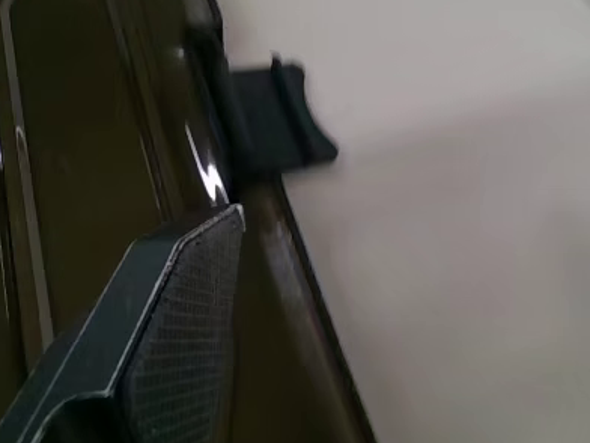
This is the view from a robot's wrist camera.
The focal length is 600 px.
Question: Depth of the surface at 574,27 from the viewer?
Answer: ~0.194 m

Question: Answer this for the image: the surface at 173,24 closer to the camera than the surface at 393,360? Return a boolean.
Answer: false

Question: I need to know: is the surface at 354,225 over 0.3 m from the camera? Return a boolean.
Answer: false

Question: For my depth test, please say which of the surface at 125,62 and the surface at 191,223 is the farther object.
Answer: the surface at 125,62

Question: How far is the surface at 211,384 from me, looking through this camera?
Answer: ~0.084 m

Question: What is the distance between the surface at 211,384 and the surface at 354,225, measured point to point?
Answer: ~0.072 m

